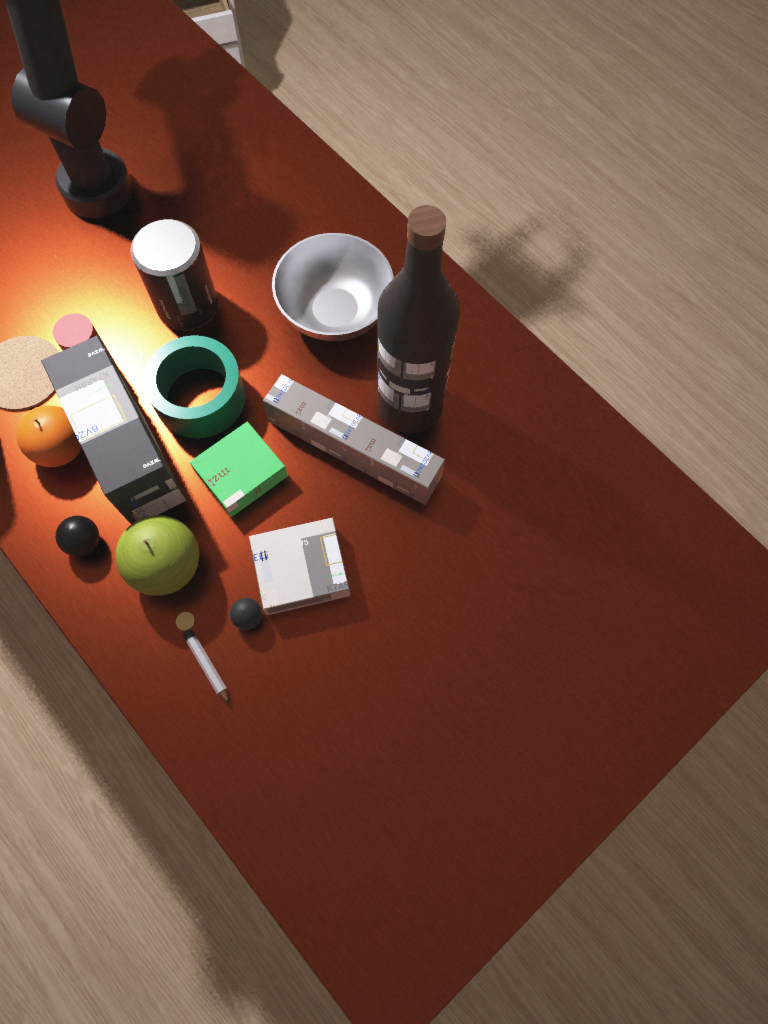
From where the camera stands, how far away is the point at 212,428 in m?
0.85

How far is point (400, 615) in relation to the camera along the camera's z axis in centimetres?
79.4

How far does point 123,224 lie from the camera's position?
95.9 cm

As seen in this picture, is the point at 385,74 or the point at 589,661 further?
the point at 385,74

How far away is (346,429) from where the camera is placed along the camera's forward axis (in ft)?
2.65

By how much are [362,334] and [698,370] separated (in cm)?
117.8

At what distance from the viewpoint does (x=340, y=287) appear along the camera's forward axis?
3.038 feet

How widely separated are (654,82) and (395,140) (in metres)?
0.75

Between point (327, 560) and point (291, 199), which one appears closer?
point (327, 560)

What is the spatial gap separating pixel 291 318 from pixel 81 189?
316 millimetres

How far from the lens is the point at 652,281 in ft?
6.17

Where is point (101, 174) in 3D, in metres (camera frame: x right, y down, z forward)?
(-0.343, -0.409, 0.926)

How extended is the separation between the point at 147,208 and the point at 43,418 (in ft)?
1.11

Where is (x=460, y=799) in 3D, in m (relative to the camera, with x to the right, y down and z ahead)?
(0.074, 0.276, 0.734)

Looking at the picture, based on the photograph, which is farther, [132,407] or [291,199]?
[291,199]

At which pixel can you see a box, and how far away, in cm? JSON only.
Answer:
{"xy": [112, 431], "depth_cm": 75.7}

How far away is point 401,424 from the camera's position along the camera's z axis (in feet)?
2.78

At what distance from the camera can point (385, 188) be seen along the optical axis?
196.7 centimetres
